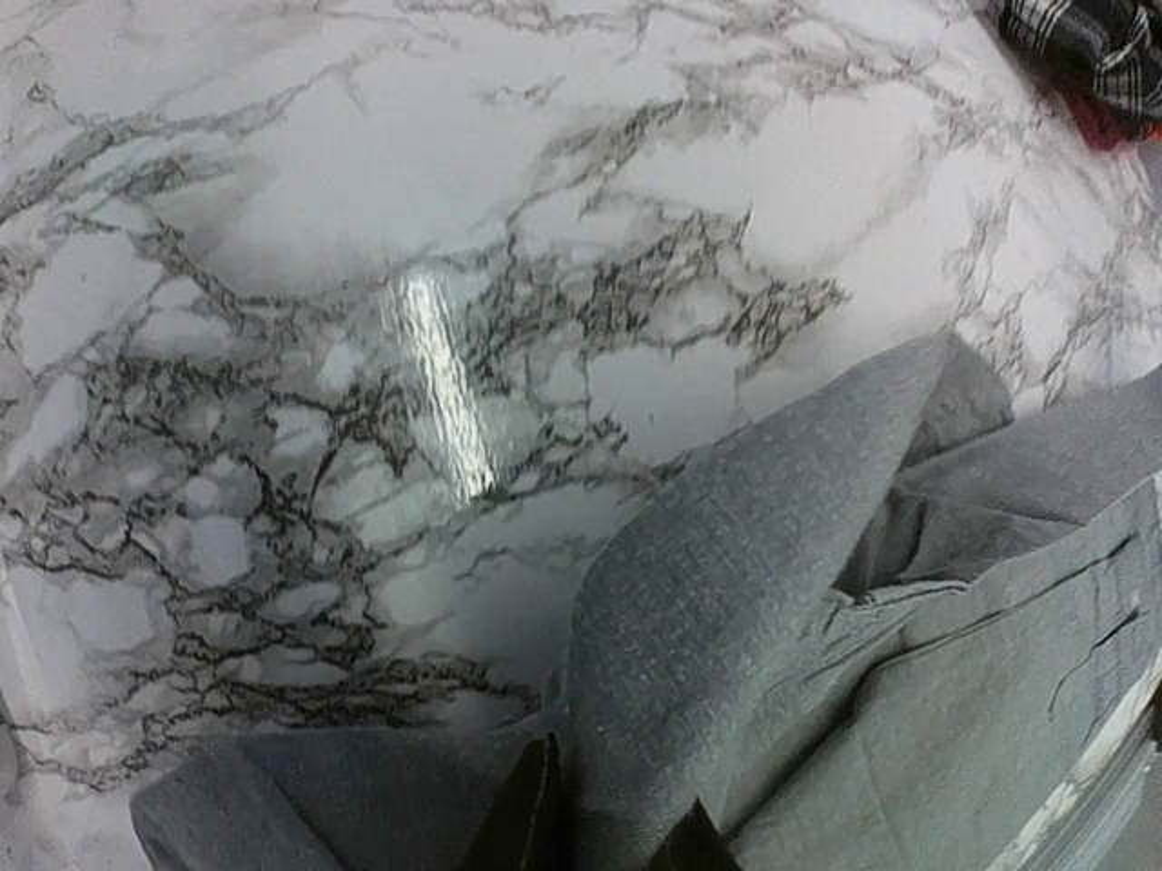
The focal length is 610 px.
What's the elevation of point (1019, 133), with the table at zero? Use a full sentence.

Measured up from the table, point (1019, 133) is at 0.0 inches.

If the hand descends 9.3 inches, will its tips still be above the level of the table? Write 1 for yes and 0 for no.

0

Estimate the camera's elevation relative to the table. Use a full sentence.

The lens's height over the table is 7.4 inches.

